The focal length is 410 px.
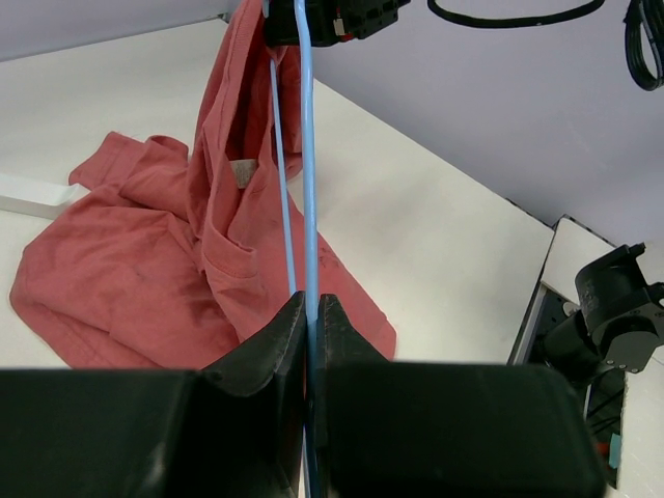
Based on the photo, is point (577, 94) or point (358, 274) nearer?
point (358, 274)

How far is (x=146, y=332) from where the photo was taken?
31.8 cm

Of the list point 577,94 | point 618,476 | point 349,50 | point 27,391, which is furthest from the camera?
point 349,50

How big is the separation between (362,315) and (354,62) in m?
0.508

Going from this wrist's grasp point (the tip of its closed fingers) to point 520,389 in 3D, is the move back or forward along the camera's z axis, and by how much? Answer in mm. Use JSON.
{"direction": "back", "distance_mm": 116}

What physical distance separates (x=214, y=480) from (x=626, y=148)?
0.696 meters

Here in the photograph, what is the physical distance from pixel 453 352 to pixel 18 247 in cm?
42.3

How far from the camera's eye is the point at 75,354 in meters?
0.309

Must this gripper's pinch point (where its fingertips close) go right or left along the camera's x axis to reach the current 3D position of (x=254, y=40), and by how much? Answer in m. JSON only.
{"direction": "left", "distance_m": 0.048}

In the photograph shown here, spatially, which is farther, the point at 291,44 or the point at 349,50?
the point at 349,50

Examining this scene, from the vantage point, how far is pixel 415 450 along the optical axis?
0.031m

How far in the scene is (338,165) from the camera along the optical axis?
1.858ft

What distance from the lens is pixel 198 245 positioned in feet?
1.250

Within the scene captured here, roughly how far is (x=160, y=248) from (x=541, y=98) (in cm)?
55.4

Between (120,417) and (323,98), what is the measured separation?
699mm

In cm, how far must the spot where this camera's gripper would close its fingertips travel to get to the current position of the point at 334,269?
24.9

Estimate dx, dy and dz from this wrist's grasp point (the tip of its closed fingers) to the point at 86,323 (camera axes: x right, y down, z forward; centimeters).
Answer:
(-18.4, 3.6, 16.6)

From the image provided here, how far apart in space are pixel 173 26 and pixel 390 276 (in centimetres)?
60.5

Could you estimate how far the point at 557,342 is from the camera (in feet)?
1.387

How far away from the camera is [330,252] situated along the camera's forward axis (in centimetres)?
41.6

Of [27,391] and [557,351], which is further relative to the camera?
[557,351]

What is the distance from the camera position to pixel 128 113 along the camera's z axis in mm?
508

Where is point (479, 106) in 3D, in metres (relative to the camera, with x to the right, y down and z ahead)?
(0.238, -0.233, 0.632)

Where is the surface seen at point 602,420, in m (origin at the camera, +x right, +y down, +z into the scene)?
(0.287, 0.174, 0.420)

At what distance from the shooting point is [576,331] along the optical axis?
40.1 centimetres

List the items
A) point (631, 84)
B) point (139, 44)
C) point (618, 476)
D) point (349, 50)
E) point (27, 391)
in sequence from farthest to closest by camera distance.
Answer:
point (349, 50) → point (139, 44) → point (631, 84) → point (618, 476) → point (27, 391)

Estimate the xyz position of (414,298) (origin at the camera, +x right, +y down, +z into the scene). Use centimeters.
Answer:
(9.6, 4.8, 45.2)
